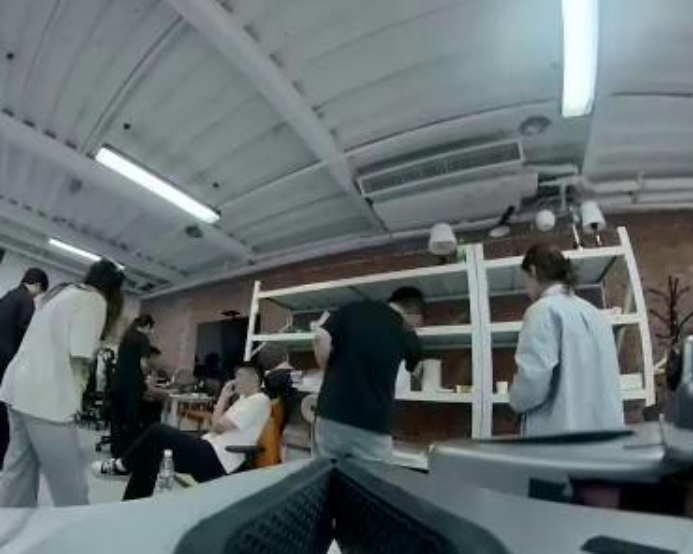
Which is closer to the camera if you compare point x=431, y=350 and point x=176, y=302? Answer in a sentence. The nearer one is point x=431, y=350.
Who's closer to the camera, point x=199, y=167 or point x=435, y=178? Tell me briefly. Going with point x=435, y=178.
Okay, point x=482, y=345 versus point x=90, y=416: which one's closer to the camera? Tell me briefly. Closer: point x=482, y=345
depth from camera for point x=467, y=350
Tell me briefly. Around 7.5 feet.
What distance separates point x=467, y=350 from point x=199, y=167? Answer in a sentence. They're about 10.2 feet apart.
